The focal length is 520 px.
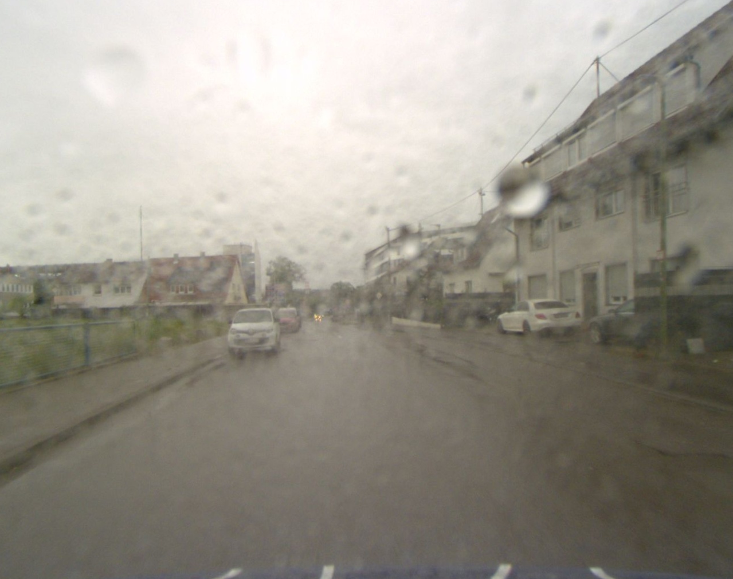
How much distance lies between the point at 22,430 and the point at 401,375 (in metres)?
7.23

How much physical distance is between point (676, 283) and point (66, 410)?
40.2ft

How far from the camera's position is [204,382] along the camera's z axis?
11383mm

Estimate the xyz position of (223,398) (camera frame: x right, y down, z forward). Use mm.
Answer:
(-2662, 1999, 9284)

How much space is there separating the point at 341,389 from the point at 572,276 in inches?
673

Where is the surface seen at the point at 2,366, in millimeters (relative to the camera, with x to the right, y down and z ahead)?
(-6436, 1358, 8661)

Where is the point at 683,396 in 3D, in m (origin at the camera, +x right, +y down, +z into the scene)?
(6.62, 2.29, 11.52)

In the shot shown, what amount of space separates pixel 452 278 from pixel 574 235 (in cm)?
2190

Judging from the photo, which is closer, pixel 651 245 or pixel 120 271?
pixel 651 245

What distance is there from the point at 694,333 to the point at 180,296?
200 ft

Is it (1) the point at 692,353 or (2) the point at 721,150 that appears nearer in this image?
(1) the point at 692,353

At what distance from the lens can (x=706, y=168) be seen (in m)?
15.7

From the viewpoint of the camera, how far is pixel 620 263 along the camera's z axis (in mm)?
19942

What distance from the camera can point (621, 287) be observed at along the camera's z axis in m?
20.2

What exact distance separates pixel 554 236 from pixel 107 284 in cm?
5866

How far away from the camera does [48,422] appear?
22.8 ft

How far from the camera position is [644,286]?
12871 mm

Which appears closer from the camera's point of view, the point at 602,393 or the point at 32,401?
the point at 32,401

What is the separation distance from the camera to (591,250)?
21.9 meters

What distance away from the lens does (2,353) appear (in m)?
8.66

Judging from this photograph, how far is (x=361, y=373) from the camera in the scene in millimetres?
11919

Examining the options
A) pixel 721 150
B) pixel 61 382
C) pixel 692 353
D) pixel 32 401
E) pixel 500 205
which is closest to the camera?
pixel 32 401

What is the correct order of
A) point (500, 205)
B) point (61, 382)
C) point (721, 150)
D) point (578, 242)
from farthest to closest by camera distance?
point (500, 205), point (578, 242), point (721, 150), point (61, 382)
